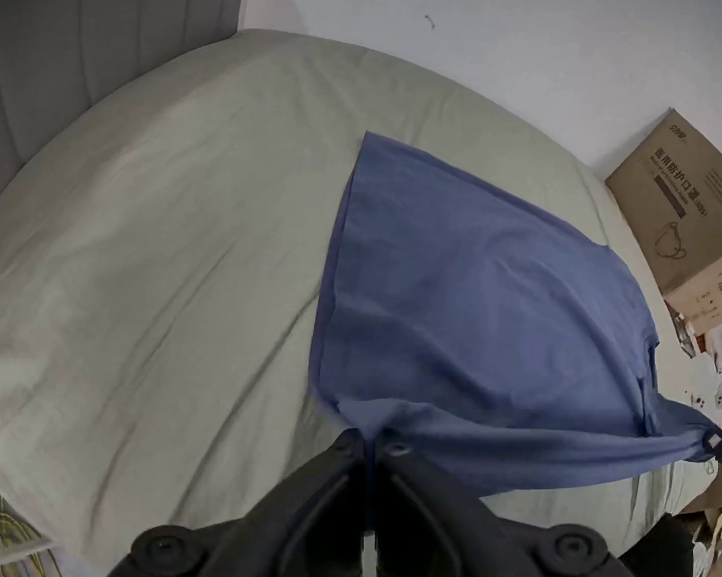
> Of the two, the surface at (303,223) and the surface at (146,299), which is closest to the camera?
the surface at (146,299)
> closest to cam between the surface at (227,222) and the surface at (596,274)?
the surface at (227,222)
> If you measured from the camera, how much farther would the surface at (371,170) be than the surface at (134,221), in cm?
12.1 cm
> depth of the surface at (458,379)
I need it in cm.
22.2 cm
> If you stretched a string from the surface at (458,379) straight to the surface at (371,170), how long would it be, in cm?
25.7 cm
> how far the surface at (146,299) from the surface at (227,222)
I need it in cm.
9.9 cm
